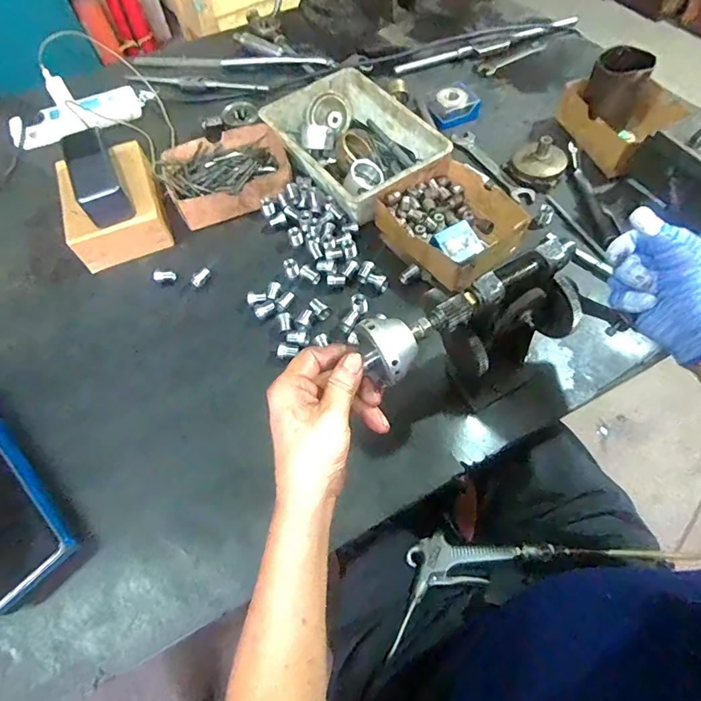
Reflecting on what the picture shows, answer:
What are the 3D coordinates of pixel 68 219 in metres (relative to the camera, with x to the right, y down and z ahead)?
(-0.366, -0.170, 0.577)

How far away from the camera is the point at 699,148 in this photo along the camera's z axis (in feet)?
1.699

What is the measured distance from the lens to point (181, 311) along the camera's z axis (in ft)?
1.912

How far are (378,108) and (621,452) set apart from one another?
0.934 meters

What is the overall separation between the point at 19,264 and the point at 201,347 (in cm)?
31.2

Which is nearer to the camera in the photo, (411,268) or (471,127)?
(411,268)

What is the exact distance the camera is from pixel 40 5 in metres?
1.705

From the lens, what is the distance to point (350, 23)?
2.783ft

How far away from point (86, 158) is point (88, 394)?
1.011ft

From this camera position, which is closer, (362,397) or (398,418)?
(362,397)

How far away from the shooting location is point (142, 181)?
0.618m

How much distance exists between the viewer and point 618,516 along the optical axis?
533 millimetres

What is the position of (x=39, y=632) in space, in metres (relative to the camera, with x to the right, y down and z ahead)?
(-0.280, 0.253, 0.400)

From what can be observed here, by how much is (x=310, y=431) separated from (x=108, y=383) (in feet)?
1.075

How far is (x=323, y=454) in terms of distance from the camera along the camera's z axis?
29.6 cm

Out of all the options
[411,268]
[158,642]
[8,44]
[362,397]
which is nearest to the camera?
[362,397]

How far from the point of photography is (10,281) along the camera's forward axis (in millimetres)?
617

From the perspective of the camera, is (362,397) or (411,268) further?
(411,268)

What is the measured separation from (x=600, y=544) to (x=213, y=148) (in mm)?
742

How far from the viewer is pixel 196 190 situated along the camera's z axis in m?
0.638

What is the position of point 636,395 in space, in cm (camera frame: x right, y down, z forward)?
(70.9, 11.2, 110.2)

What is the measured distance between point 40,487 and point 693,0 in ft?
9.564

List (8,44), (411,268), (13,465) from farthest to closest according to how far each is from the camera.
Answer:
(8,44)
(411,268)
(13,465)
